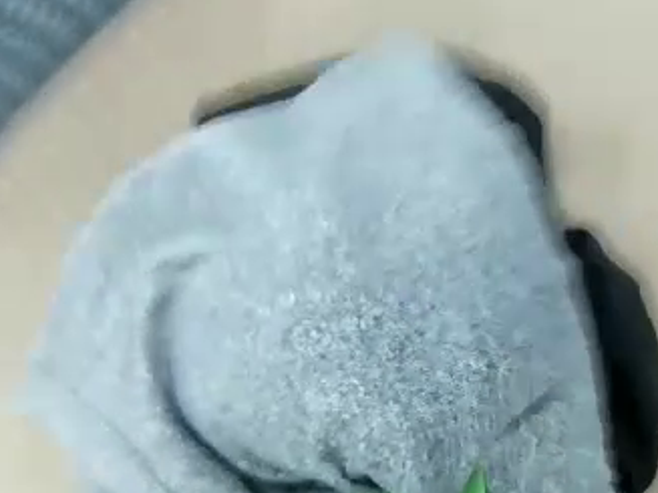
> Say which is more distant from the camera: pixel column 576, row 15 or pixel column 37, row 131.
pixel column 37, row 131
> Give me the range from the camera to pixel column 19, row 351. Use centimetres. Leave out the unit.
38
> Compute the depth difference, pixel column 61, row 125 minus pixel column 538, row 453. Use centimetres. Leave out the unit.
24
